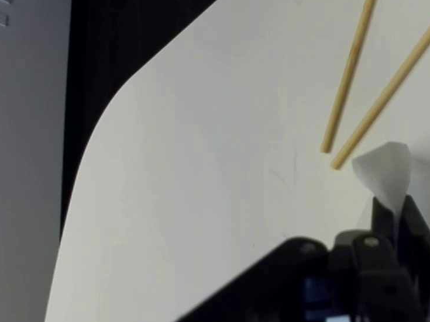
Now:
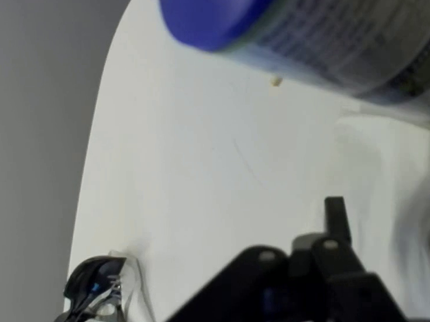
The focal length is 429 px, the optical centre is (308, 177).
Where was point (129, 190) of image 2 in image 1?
[127, 304]
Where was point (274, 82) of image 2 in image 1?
[335, 166]
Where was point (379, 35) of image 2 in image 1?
moved
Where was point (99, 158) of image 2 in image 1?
[78, 270]
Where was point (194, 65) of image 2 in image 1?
[215, 156]
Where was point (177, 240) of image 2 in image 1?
out of view
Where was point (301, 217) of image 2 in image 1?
hidden
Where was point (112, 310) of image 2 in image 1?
out of view
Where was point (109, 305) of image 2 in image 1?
out of view
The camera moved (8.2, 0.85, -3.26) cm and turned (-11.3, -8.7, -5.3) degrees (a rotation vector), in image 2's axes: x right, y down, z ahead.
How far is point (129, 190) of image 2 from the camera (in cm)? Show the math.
Match in image 1: (127, 304)
Lens distortion: small
With the camera's turn undone = (127, 304) rotated by (11.3, 8.7, 5.3) degrees = (198, 199)
Disparity in x = 198 - 129 = 69 px
Pixels from centre = 198 - 308 = -110 px
Depth = (focal length × move right - pixels from centre × move ahead) / disparity = (429 × 8.2 - (-110) × (-3.26)) / 69 = (3517.8 - 358.6) / 69 = 3159.2 / 69 = 45.8 cm
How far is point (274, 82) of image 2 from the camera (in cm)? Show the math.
Match in image 1: (335, 166)
Lens distortion: small
With the camera's turn undone = (335, 166) rotated by (11.3, 8.7, 5.3) degrees = (408, 84)
Disparity in x = 408 - 274 = 134 px
Pixels from centre = 408 - 308 = 100 px
Depth = (focal length × move right - pixels from centre × move ahead) / disparity = (429 × 8.2 - 100 × (-3.26)) / 134 = (3517.8 - (-326)) / 134 = 3843.8 / 134 = 28.7 cm
